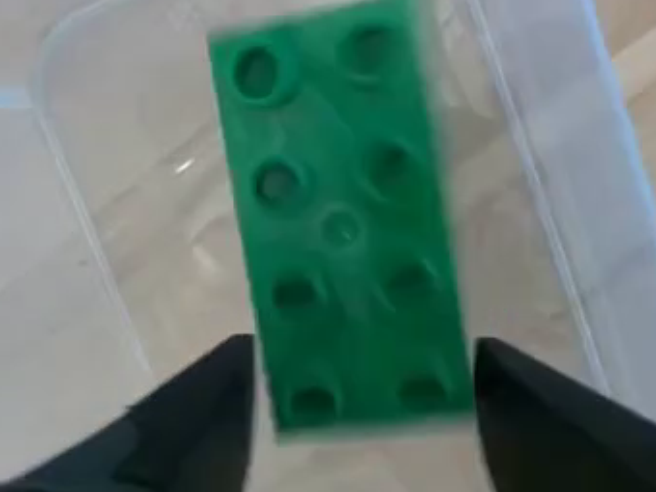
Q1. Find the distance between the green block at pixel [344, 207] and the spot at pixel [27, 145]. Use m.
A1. 0.107 m.

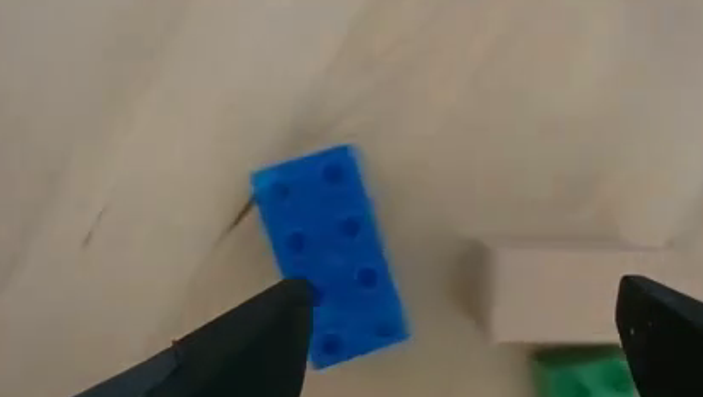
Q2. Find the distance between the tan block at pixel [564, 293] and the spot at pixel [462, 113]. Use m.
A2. 0.072 m.

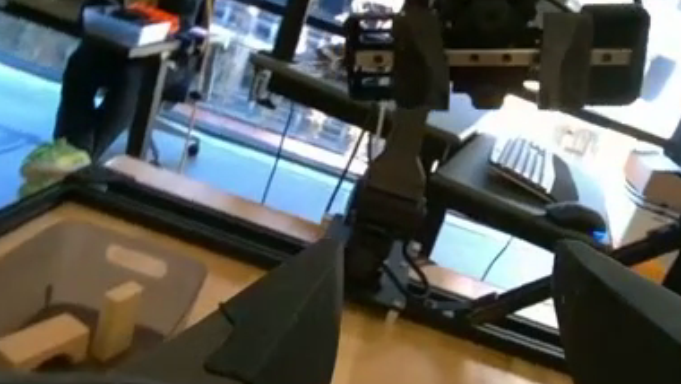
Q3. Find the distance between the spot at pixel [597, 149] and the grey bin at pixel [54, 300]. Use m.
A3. 3.482 m.

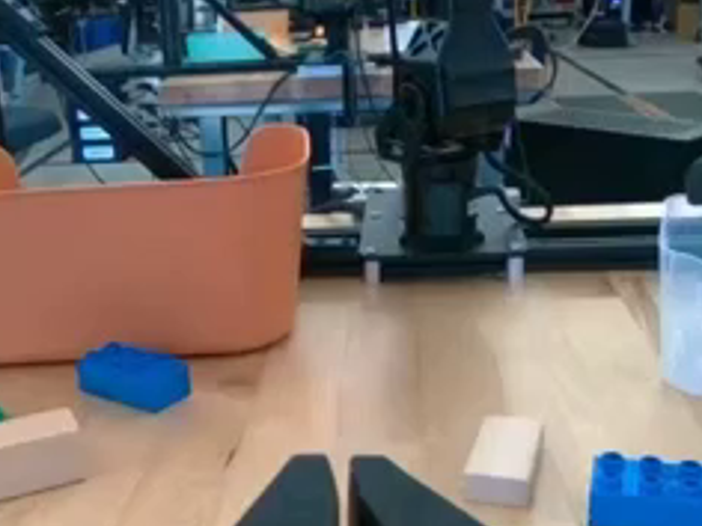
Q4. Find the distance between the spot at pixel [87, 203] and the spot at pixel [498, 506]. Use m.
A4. 0.287 m.

